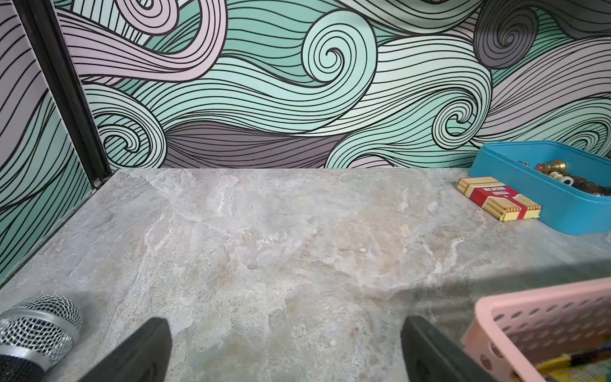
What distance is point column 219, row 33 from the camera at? 383 millimetres.
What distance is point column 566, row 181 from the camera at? 499 millimetres.
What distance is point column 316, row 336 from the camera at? 221 millimetres.
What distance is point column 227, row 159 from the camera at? 487 millimetres.
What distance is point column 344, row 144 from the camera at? 519 millimetres.
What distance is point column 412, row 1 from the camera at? 419 millimetres.
